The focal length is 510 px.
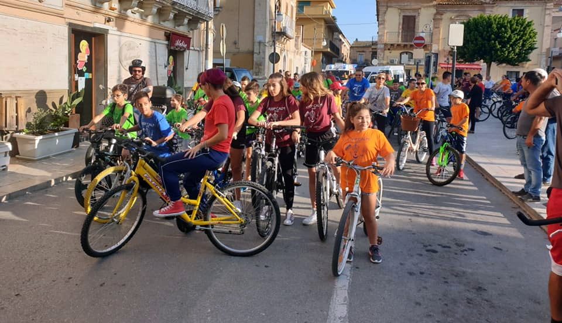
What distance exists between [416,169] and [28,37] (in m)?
8.43

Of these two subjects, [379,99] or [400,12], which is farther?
[400,12]

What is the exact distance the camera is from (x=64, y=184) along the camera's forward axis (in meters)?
8.02

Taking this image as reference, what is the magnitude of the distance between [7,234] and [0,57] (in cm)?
578

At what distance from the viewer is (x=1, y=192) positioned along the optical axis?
22.8ft

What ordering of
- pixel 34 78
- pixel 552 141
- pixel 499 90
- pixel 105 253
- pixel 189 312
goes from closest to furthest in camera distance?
pixel 189 312 → pixel 105 253 → pixel 552 141 → pixel 34 78 → pixel 499 90

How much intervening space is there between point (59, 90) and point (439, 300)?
10.2 metres

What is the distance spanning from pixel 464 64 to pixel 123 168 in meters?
55.4

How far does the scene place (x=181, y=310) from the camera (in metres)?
3.79

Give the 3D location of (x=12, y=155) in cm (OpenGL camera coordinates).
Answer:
(-501, 11, -947)

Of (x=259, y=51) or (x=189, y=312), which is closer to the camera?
(x=189, y=312)

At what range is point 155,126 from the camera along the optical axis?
5793 mm

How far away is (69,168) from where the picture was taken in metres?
8.80

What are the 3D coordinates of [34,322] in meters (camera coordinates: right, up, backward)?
(-1.72, -1.13, -3.55)

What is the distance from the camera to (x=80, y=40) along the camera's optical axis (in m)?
12.8

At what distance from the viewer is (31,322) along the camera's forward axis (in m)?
3.56

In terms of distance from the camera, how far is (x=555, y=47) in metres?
5.79

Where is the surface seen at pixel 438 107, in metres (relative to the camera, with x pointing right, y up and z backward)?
(3.52, 1.21, -11.32)

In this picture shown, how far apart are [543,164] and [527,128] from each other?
1.37m

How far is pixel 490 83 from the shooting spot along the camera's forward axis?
1039 inches

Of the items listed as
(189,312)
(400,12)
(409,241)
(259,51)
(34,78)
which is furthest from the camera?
(400,12)

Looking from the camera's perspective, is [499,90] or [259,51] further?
[259,51]

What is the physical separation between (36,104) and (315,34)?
5588 cm
